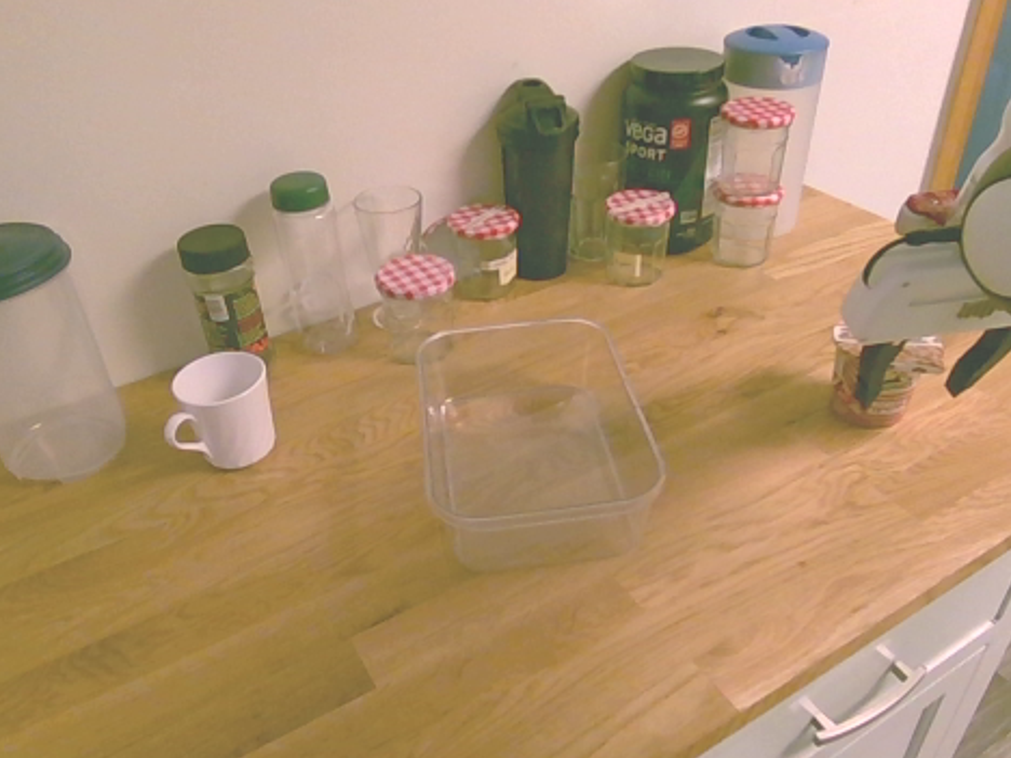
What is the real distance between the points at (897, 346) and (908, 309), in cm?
5.1
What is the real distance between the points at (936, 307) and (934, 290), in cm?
1.8
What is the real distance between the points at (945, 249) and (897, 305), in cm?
4.9
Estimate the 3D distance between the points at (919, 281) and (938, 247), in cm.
2.7
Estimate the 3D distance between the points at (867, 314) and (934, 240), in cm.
6.7
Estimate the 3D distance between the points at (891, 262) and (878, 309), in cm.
3.6
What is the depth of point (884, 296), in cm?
61.8
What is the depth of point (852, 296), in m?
0.65
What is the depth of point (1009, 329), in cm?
68.3
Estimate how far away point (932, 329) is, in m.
0.66
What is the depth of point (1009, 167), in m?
0.47
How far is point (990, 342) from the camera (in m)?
0.70
